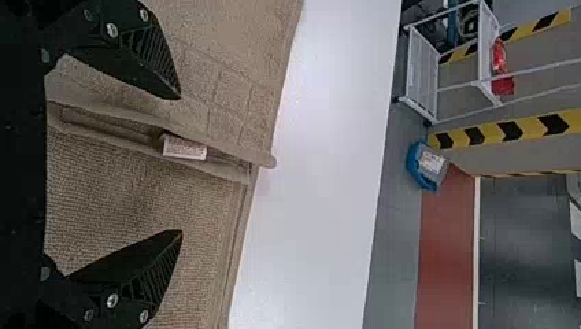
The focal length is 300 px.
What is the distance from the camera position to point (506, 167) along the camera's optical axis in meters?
2.173

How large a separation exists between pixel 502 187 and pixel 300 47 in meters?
3.440

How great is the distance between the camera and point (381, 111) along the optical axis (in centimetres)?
38.2

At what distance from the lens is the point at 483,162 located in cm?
216.1

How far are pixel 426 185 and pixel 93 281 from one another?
1.993 meters

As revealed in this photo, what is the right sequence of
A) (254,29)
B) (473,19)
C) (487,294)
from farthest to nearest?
1. (487,294)
2. (473,19)
3. (254,29)

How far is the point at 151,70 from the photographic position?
15.1 cm

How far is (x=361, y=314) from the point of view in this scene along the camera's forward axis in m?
0.318

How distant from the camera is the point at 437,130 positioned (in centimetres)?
203.0

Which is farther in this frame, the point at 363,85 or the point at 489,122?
the point at 489,122

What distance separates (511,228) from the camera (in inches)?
121.45

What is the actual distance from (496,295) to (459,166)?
129.8cm

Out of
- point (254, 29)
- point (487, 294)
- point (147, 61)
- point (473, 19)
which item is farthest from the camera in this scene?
point (487, 294)

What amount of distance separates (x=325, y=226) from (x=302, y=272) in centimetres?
5.1

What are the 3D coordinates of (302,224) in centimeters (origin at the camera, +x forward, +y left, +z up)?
(28.6, -0.7, -5.8)

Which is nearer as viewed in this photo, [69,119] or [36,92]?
[36,92]

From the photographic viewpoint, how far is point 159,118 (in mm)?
190

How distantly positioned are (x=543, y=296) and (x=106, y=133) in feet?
15.833

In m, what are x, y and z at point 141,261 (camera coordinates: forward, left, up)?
(0.142, 0.074, -0.047)

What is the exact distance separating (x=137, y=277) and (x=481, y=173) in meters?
2.747

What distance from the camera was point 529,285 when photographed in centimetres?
324.4

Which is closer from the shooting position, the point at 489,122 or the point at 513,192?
the point at 489,122

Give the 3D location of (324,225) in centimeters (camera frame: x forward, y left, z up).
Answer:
(30.2, -3.0, -6.3)
